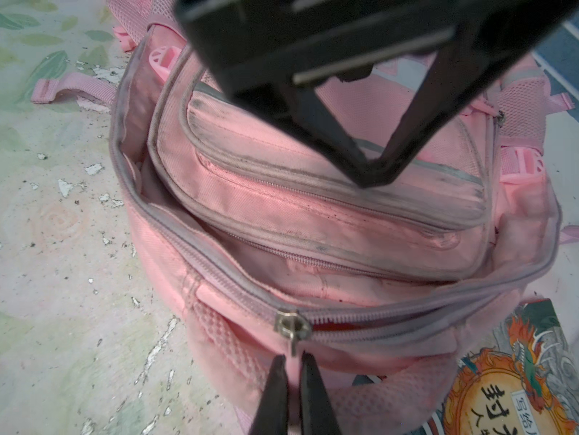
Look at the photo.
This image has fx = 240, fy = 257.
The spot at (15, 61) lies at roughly 238 mm from the camera.
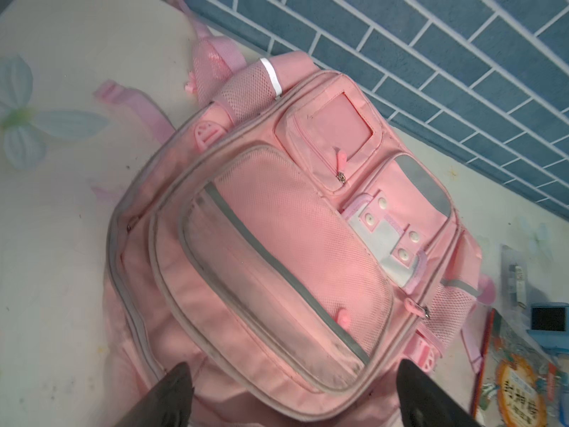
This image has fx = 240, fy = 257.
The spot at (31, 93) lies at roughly 255 mm from the camera.
